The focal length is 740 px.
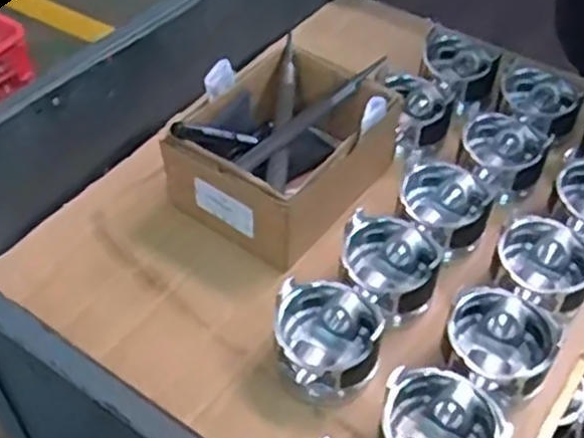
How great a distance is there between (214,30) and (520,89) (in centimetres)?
35.8

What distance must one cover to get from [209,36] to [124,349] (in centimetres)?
37.8

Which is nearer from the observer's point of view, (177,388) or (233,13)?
(177,388)

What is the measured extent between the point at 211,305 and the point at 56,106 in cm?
23.7

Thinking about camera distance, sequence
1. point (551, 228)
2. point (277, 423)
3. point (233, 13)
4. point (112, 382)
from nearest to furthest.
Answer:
point (112, 382) < point (277, 423) < point (551, 228) < point (233, 13)

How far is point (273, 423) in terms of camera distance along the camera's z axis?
23.60 inches

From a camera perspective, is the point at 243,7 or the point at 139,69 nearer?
the point at 139,69

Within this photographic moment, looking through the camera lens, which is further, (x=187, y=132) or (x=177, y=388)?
(x=187, y=132)

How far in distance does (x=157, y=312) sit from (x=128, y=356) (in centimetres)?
4.7

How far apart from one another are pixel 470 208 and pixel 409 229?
88 millimetres

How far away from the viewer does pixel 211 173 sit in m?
0.67

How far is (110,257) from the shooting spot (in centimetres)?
70.7

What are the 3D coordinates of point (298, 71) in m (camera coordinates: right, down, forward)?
(0.006, -0.156, 0.781)

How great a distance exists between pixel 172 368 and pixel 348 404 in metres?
0.15

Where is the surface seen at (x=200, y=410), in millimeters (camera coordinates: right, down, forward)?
(-73, 153, 589)

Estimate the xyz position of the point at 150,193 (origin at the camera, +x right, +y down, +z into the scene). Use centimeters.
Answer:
(-14.3, -2.6, 74.3)

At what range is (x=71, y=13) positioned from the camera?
200.0 centimetres

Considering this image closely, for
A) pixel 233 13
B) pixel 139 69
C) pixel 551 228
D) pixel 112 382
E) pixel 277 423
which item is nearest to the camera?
pixel 112 382

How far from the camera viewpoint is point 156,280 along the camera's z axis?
0.69 meters

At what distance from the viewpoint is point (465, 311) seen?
25.27 inches

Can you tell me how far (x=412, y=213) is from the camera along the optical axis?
68.1 centimetres

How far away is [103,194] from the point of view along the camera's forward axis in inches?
29.46

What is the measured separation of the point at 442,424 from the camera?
565 millimetres
